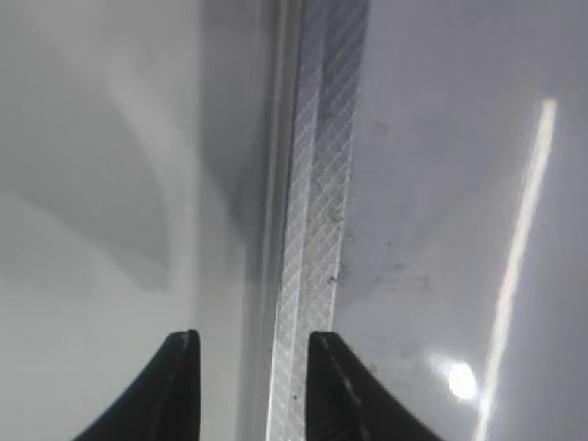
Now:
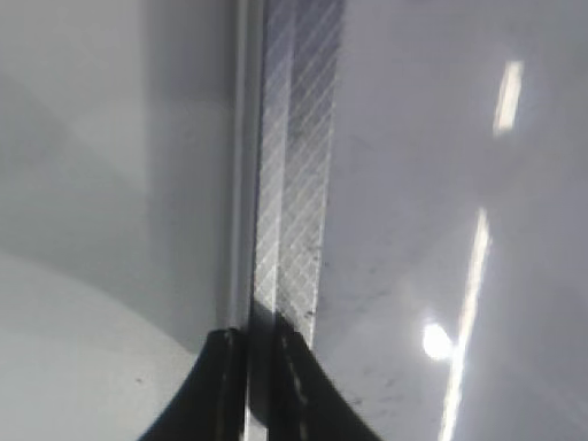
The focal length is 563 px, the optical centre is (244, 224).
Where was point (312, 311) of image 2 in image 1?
[335, 277]
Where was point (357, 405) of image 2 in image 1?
[375, 371]
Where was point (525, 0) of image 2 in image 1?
[521, 11]
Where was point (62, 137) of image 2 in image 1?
[132, 115]
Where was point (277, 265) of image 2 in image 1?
[305, 230]
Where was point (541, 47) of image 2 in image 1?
[537, 52]
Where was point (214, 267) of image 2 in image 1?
[251, 235]
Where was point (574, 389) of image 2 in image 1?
[580, 374]
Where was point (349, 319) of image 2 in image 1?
[368, 288]
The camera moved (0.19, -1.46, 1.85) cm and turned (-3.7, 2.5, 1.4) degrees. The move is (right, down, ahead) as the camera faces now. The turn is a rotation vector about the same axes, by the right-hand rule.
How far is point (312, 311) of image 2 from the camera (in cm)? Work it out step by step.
In image 1: (335, 277)
Lens distortion: small
Corrected for the turn = (335, 277) rotated by (3.7, -2.5, -1.4) degrees = (310, 238)
Shift in y = 238 - 311 = -73 px
Pixels from centre = 238 - 224 = 14 px
Depth = (focal length * move down - pixels from centre * move ahead) / shift = (563 * (-1.46) - 14 * 1.85) / (-73) = (-821.98 - 25.9) / (-73) = -847.88 / (-73) = 11.6 cm
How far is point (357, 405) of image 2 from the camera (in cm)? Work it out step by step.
In image 1: (375, 371)
Lens distortion: small
Corrected for the turn = (375, 371) rotated by (3.7, -2.5, -1.4) degrees = (351, 329)
Shift in y = 329 - 405 = -76 px
Pixels from centre = 329 - 224 = 105 px
Depth = (focal length * move down - pixels from centre * move ahead) / shift = (563 * (-1.46) - 105 * 1.85) / (-76) = (-821.98 - 194.25) / (-76) = -1016.23 / (-76) = 13.4 cm
